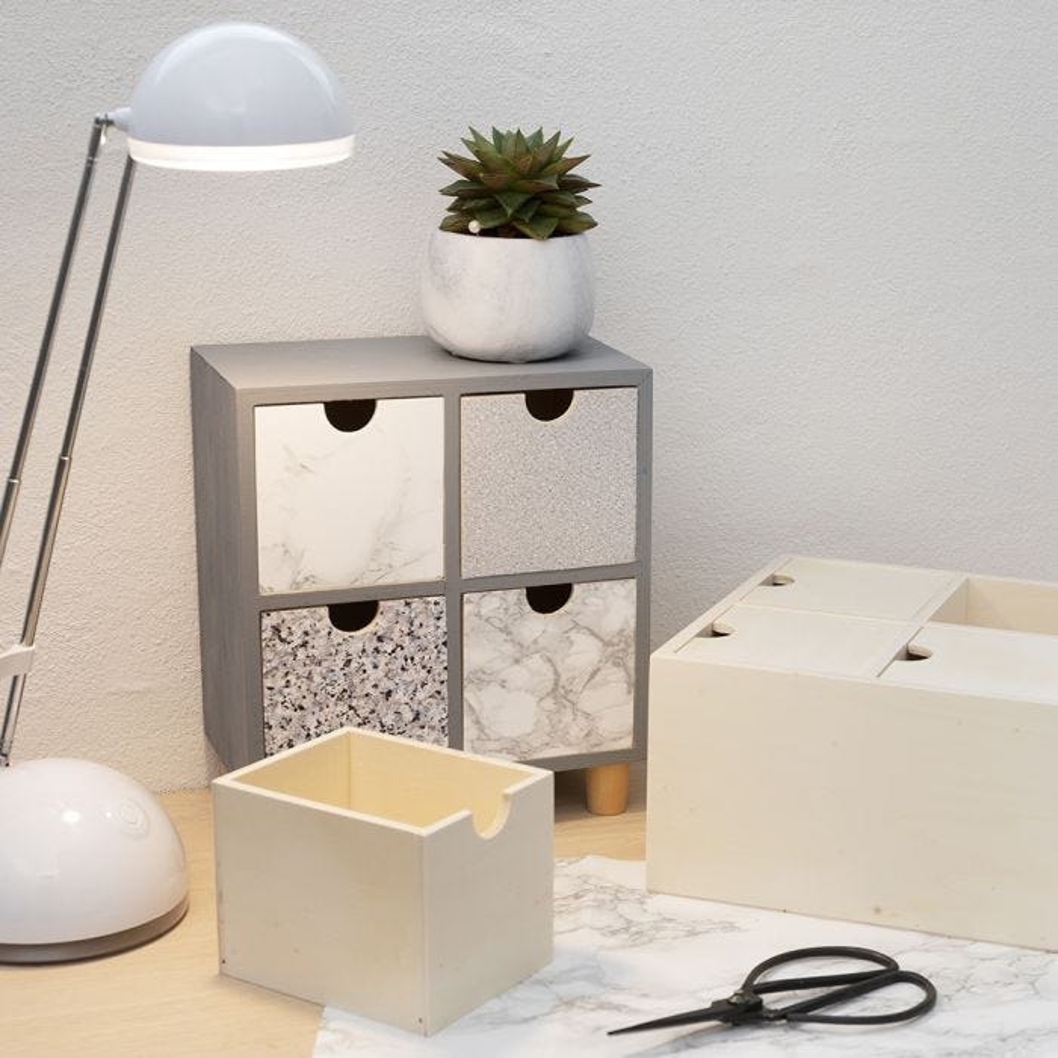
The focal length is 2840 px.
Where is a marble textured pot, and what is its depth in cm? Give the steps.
Position in the image: (507, 295)
Opposite edges: (422, 293), (594, 298)
Apparent span = √((594 − 422)² + (298 − 293)²) = 172 px
Actual span ≈ 9.2 cm
Distance from the camera = focal length × actual span ÷ apparent span = 2840 × 9.2 ÷ 172 = 151.9 cm
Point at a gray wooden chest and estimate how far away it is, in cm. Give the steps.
Position in the image: (422, 546)
Opposite edges: (195, 496), (649, 600)
Apparent span = √((649 − 195)² + (600 − 496)²) = 466 px
Actual span ≈ 24.8 cm
Distance from the camera = focal length × actual span ÷ apparent span = 2840 × 24.8 ÷ 466 = 151.1 cm
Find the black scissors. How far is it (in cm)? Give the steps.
Position in the image: (807, 1008)
Opposite edges: (608, 1033), (925, 978)
Apparent span = √((925 − 608)² + (1033 − 978)²) = 322 px
Actual span ≈ 14.8 cm
Distance from the camera = focal length × actual span ÷ apparent span = 2840 × 14.8 ÷ 322 = 130.5 cm
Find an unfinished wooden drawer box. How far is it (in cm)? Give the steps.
Position in the image: (386, 877)
Opposite edges: (216, 862), (552, 895)
Apparent span = √((552 − 216)² + (895 − 862)²) = 338 px
Actual span ≈ 15.8 cm
Distance from the camera = focal length × actual span ÷ apparent span = 2840 × 15.8 ÷ 338 = 132.8 cm
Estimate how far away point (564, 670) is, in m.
1.553
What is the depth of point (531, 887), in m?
1.352
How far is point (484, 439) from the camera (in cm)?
150.5
